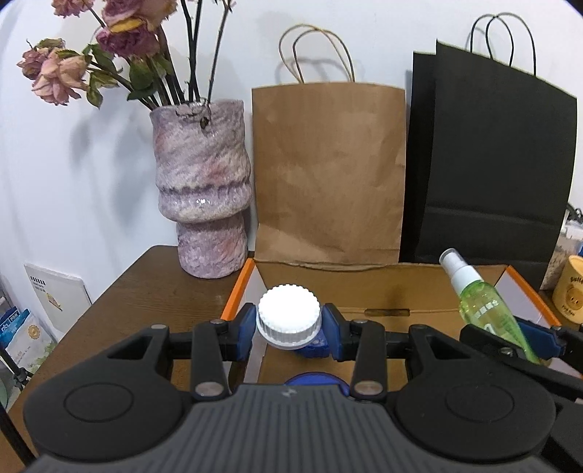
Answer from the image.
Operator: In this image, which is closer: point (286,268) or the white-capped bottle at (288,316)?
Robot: the white-capped bottle at (288,316)
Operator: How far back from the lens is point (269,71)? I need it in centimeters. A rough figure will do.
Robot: ~34 cm
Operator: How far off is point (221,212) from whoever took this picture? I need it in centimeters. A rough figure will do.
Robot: ~33 cm
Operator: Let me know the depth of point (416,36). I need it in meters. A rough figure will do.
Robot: ~0.28 m
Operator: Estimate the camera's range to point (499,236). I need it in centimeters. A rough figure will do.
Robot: ~29 cm
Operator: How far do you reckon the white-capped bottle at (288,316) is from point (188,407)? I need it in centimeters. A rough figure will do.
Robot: ~10 cm
